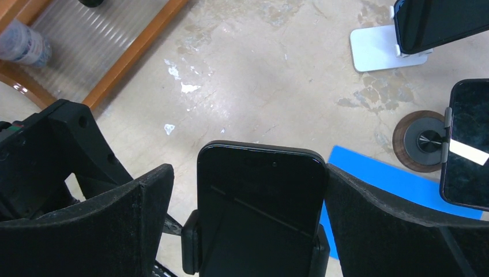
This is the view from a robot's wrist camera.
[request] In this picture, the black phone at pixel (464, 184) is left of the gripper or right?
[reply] right
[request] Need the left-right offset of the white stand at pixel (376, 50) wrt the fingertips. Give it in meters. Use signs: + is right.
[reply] 0.195
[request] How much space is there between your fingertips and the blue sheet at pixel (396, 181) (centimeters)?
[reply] 31.9
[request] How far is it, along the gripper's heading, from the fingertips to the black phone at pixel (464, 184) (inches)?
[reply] 2.4
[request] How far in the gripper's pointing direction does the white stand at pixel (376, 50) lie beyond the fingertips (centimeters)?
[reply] 26.3
